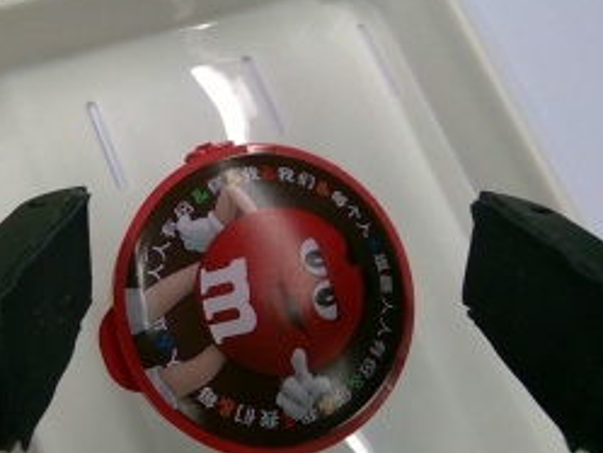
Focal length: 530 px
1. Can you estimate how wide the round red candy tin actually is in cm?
About 6.4 centimetres.
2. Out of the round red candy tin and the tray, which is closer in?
The round red candy tin.
